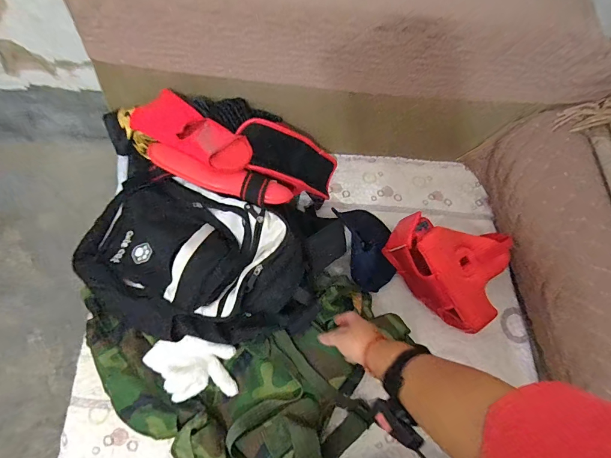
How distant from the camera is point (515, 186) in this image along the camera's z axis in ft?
3.05

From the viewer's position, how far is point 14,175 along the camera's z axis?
134.8cm

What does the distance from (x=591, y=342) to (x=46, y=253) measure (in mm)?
1618

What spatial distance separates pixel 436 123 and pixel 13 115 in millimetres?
1461

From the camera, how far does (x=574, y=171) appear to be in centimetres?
87.2

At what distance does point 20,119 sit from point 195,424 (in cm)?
131.1

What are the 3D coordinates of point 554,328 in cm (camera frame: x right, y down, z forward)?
(55.6, 22.3, 80.7)

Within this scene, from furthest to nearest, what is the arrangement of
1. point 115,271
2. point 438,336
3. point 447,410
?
point 438,336
point 115,271
point 447,410

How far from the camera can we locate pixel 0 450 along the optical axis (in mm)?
1068

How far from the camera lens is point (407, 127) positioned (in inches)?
44.44

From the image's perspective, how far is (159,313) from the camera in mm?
704

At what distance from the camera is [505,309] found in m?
0.94

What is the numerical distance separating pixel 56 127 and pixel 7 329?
2.398 ft

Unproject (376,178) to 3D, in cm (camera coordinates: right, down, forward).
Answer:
(20.9, -14.9, 106.0)

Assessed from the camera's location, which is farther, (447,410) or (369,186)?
(369,186)

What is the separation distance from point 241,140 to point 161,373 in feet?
1.65

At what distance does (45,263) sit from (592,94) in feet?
5.78

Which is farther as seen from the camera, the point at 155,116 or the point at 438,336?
the point at 438,336

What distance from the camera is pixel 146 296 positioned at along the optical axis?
70.4cm

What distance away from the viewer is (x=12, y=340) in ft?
3.90

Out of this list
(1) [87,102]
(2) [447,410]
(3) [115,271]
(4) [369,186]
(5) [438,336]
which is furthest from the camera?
(1) [87,102]

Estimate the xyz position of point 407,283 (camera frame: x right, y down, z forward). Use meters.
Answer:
(0.258, 0.138, 0.909)
